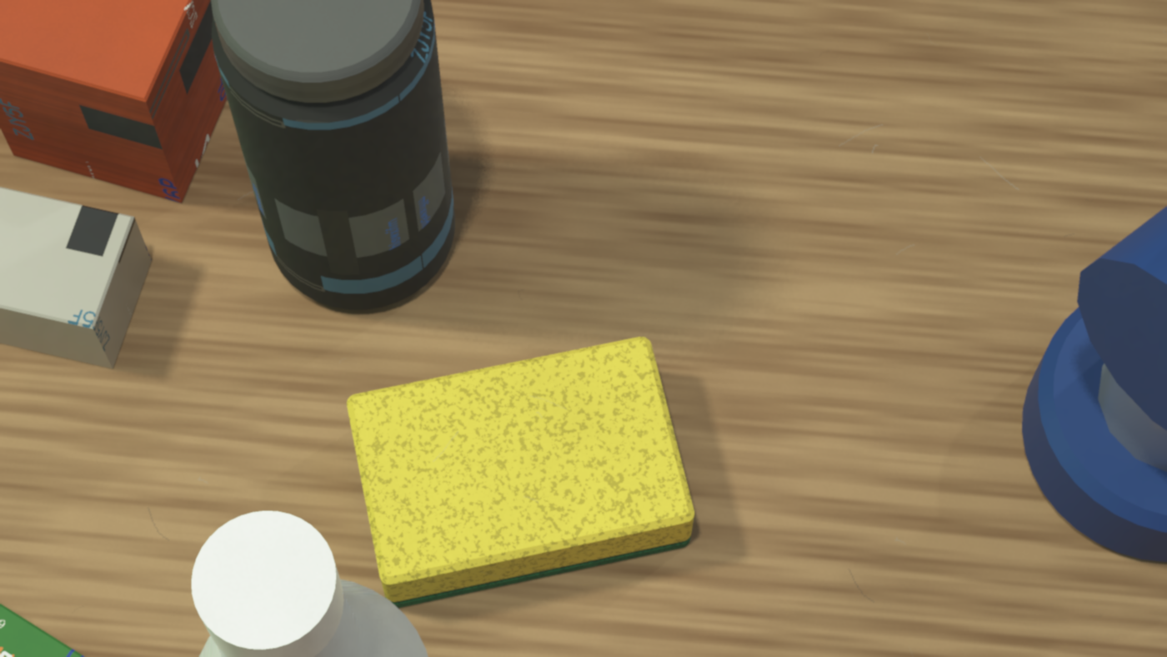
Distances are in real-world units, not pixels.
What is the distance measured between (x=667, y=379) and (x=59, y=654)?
0.700 ft

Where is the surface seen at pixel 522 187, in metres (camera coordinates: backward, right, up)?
(-0.751, -0.021, 0.049)

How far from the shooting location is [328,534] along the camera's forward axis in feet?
2.294

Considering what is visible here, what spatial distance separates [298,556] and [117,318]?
11.05 inches

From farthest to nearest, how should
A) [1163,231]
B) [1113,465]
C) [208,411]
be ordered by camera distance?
[208,411] → [1113,465] → [1163,231]

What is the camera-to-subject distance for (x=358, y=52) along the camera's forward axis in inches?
23.48

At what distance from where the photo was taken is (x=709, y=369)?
2.374 ft

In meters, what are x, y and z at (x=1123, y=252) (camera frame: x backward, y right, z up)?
(-0.589, 0.146, 0.021)

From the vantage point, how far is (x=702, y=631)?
0.687m

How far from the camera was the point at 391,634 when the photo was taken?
523 mm

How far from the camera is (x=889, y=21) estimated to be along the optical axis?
0.779 metres

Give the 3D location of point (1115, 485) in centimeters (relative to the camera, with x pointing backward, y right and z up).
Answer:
(-67.0, 16.4, -4.8)

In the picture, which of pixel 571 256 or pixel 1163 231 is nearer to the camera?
pixel 1163 231

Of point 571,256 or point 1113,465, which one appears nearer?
point 1113,465

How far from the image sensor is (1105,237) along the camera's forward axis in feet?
2.443

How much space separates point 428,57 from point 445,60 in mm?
152

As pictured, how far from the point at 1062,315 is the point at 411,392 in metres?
0.221

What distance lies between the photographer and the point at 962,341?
72.8 centimetres

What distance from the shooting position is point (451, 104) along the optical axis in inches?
30.09

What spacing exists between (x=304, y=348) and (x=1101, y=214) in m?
0.276

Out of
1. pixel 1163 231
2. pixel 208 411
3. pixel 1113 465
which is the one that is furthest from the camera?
pixel 208 411

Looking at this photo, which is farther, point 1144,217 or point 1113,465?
point 1144,217

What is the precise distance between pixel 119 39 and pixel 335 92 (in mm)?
124
